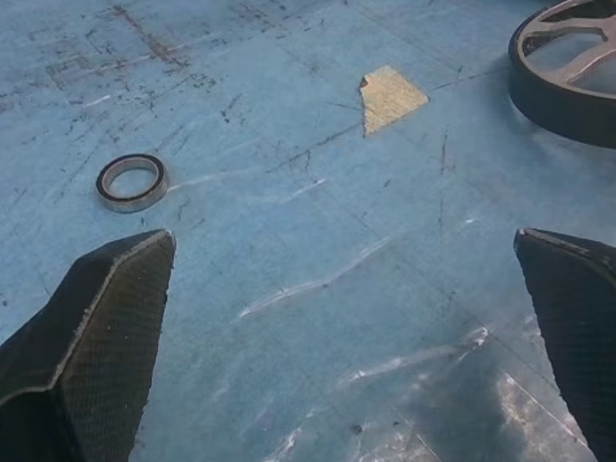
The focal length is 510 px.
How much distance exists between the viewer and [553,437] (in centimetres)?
10.7

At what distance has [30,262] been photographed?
5.24 inches

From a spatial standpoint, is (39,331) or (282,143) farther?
(282,143)

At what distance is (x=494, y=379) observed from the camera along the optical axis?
11.5 centimetres

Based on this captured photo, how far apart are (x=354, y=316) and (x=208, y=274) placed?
3.9cm

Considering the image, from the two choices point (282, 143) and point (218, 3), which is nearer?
point (282, 143)

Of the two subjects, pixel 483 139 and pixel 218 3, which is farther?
pixel 218 3

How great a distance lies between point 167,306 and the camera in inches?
4.91

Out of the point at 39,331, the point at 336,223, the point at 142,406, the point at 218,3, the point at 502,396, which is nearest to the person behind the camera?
the point at 39,331

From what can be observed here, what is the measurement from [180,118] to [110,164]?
0.030m

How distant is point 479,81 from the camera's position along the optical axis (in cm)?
18.4

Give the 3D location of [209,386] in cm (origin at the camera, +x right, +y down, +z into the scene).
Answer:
(-2.2, 3.4, 11.3)

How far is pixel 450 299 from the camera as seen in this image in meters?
0.127

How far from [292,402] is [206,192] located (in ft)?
0.220

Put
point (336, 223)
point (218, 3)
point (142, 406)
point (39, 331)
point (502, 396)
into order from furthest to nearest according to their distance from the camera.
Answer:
point (218, 3) → point (336, 223) → point (502, 396) → point (142, 406) → point (39, 331)

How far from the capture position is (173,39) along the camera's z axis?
7.87 inches

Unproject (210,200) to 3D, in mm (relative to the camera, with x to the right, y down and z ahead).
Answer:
(-28, -9, 148)

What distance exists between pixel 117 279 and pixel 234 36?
151 millimetres

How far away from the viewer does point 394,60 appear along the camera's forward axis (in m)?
0.192

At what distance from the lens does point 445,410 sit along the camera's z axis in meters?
0.110

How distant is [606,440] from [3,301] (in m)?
0.130

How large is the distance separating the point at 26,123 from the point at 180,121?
0.052 metres

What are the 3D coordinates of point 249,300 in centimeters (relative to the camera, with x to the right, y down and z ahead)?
(-1.4, 1.7, 12.7)
